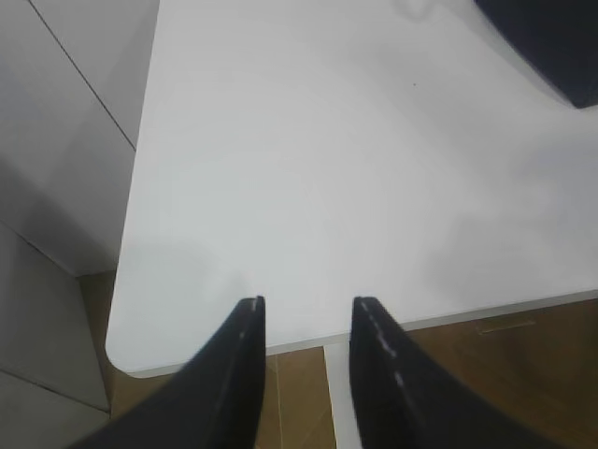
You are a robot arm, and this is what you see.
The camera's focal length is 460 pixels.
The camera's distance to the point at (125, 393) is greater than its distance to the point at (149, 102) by 0.644 meters.
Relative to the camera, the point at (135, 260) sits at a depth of 0.412 meters.
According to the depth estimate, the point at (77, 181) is 1.033 meters from the camera.
